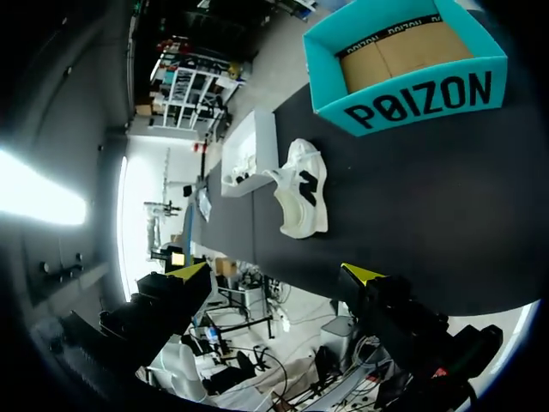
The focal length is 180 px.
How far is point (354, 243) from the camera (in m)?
0.407
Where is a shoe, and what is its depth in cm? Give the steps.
Position in the image: (300, 179)
Opposite edges: (274, 195), (325, 181)
Span in the image = sqrt((325 - 274)^2 + (195 - 181)^2) = 53 px
Actual span ≈ 14.4 cm
Depth = focal length * actual span / span in the image = 180 * 14.4 / 53 = 48.9 cm
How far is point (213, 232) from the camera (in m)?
1.414
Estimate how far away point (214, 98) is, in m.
3.773
